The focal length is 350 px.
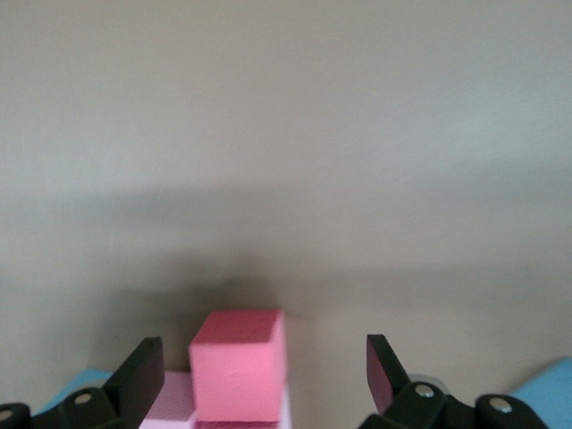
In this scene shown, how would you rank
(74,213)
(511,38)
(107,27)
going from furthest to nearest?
(74,213)
(107,27)
(511,38)

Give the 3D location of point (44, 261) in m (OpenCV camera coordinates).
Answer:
(-0.214, 0.040, 0.301)

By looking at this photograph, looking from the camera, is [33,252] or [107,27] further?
[33,252]

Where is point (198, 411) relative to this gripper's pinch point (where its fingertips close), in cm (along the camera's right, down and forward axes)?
(-5.2, 7.8, 7.7)

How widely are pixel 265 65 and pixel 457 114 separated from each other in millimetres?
149

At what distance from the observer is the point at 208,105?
27.2cm

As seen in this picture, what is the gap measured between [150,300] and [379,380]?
225 mm

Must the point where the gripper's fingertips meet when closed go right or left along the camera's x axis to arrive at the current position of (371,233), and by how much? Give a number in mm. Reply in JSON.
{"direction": "right", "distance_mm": 77}

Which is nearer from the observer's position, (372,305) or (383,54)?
(383,54)

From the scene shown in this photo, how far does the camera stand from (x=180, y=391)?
0.911 feet

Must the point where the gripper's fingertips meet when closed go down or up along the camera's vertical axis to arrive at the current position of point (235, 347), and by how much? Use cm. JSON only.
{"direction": "down", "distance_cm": 3.0}

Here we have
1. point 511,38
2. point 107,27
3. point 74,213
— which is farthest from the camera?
point 74,213

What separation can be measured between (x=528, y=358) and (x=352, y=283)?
15.4 cm

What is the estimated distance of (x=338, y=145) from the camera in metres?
0.267

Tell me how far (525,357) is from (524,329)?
0.024 metres

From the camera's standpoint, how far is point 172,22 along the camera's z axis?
0.873ft

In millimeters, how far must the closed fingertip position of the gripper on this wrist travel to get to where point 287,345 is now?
137

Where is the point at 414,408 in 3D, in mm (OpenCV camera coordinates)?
(35, 54, 96)

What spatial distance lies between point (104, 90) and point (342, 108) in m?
0.192

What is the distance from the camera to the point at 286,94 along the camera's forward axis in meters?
0.266

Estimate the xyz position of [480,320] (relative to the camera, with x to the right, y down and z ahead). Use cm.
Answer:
(15.4, 8.4, 27.6)

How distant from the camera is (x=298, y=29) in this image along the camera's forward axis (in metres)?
0.259

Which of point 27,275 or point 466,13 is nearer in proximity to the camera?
point 466,13

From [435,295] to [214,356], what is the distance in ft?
0.580

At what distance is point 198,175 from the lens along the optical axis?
279 mm

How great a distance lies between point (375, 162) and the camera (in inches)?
10.50

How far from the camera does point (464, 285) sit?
27.3cm
